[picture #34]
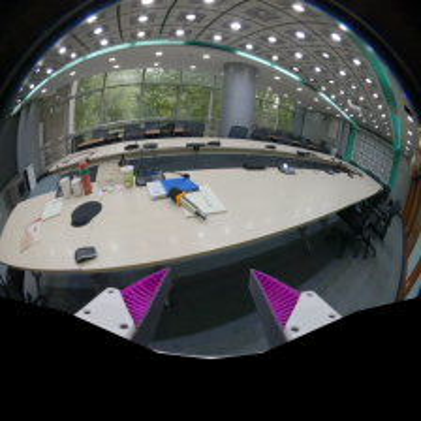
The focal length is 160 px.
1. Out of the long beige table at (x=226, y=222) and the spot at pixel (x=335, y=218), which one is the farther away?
I'd go with the spot at pixel (x=335, y=218).
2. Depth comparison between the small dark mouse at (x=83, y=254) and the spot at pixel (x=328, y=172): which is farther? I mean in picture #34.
The spot at pixel (x=328, y=172), I'd say.
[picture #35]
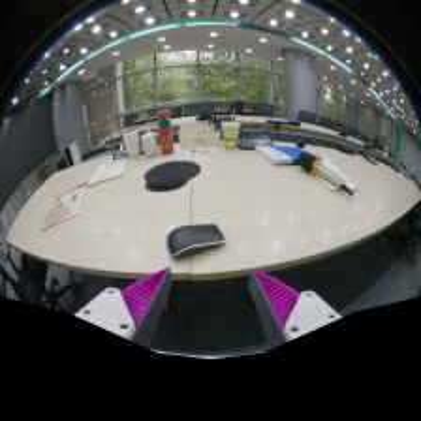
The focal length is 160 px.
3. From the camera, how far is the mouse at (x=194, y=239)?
0.291 meters from the camera.
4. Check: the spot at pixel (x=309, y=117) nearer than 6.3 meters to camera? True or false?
True.
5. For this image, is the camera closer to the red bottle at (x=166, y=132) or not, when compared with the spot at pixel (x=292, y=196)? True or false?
False.
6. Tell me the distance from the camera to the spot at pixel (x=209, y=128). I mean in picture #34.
Somewhere near 5.931 meters.
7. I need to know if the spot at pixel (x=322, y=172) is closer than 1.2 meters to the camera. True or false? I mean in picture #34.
False.
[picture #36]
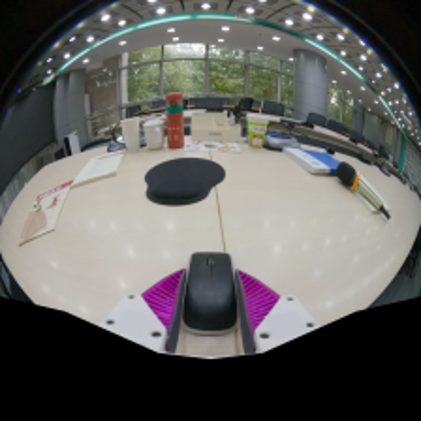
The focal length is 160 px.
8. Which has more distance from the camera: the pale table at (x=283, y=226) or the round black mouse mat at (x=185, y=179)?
The round black mouse mat is deeper.
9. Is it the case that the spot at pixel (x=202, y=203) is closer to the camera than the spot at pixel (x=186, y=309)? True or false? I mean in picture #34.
True.
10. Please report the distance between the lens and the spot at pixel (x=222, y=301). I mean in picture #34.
About 1.175 meters.
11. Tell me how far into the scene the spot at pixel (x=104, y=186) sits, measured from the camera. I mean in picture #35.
Depth: 0.535 meters.
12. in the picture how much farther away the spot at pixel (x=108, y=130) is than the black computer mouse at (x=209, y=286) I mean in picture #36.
The spot at pixel (x=108, y=130) is 1.373 meters farther back.
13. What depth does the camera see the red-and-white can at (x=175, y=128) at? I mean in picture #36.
The camera is 0.540 meters from the red-and-white can at (x=175, y=128).
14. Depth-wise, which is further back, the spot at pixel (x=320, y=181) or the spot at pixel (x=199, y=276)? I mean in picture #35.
The spot at pixel (x=320, y=181), by depth.
